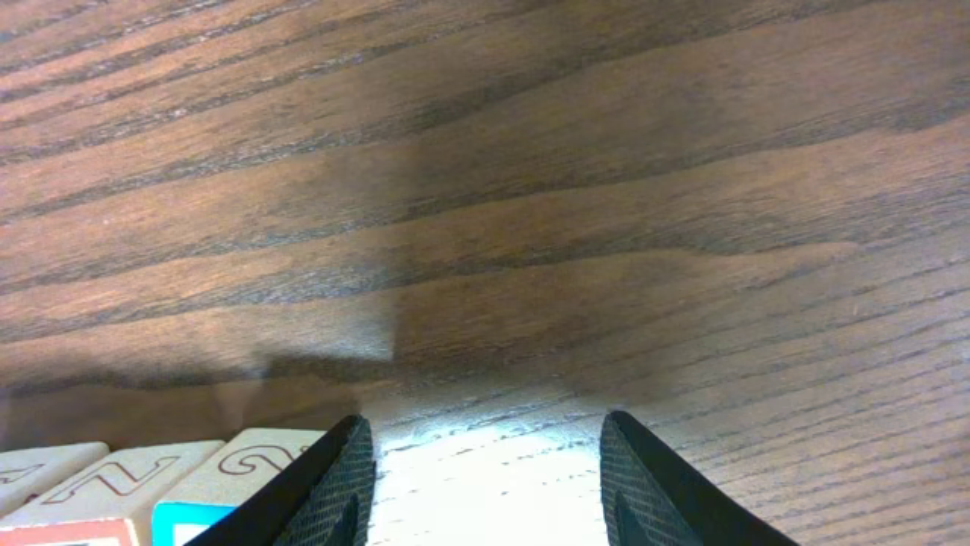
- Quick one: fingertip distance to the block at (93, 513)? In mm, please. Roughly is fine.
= 71
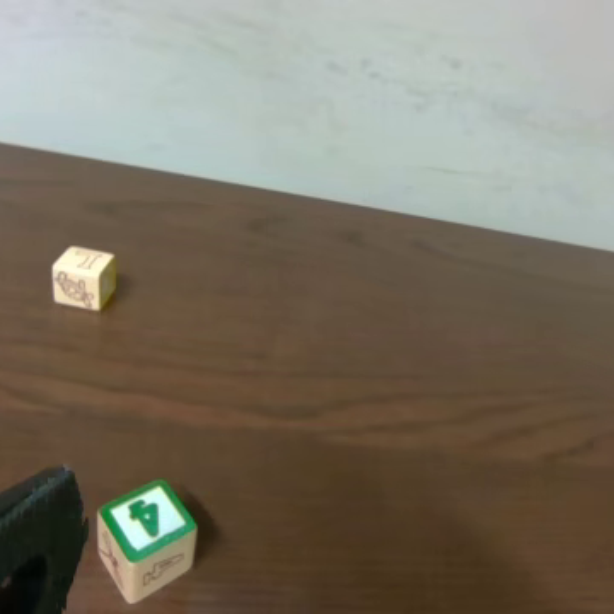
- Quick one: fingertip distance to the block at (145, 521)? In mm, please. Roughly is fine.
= 158
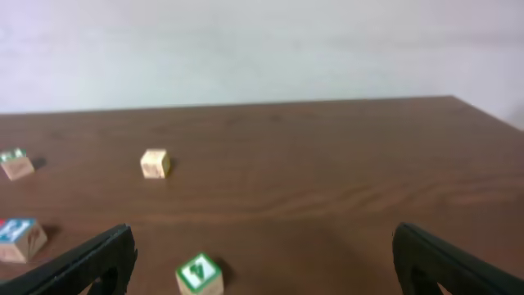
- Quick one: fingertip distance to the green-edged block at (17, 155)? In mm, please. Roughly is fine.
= 446
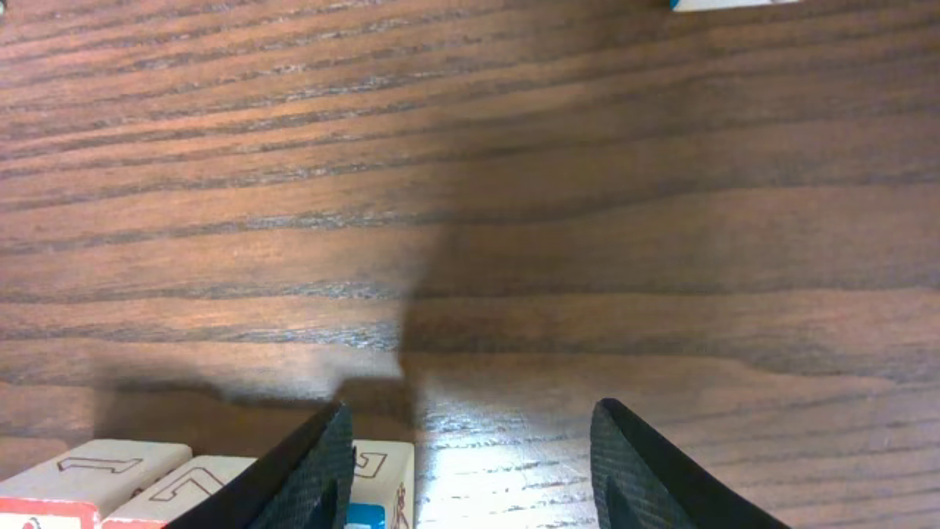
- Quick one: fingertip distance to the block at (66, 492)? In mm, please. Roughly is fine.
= 86
